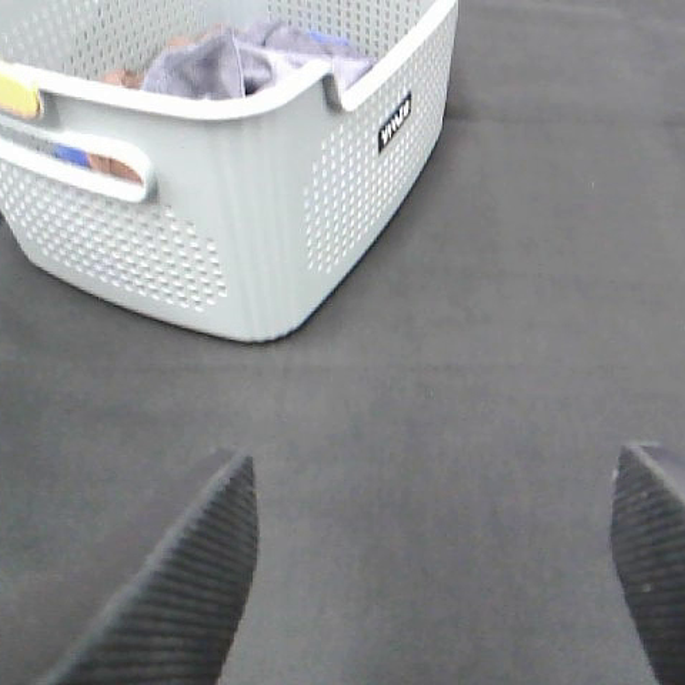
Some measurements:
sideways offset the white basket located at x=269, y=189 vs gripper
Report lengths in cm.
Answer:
8.7 cm to the left
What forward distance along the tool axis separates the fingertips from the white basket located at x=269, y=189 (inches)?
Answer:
11.5 in
